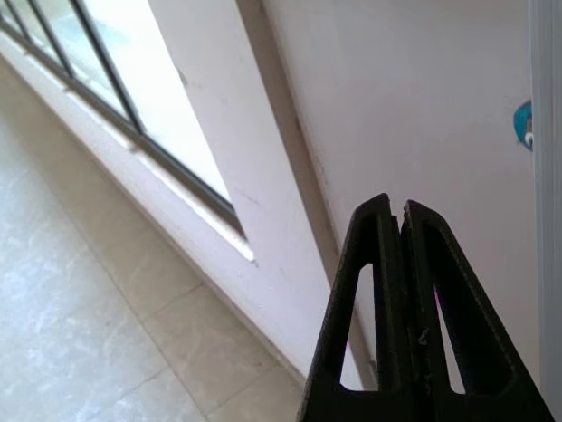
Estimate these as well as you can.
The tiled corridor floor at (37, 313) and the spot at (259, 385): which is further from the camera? tiled corridor floor at (37, 313)
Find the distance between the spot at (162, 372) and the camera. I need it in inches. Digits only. 82.0
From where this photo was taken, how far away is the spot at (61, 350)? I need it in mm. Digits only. 2354
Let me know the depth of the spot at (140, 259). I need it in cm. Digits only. 265.6
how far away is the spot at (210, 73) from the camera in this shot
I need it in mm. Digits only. 1103
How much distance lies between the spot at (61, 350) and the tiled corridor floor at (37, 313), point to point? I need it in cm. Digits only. 32.3
